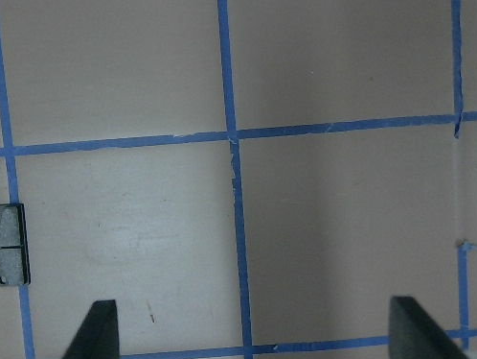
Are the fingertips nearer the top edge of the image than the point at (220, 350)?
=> Yes
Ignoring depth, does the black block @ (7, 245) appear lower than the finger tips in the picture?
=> No
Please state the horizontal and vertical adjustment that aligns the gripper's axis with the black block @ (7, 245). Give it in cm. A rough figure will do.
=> Left: 24 cm, then down: 8 cm
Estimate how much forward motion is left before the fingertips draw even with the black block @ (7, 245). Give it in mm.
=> Around 303 mm
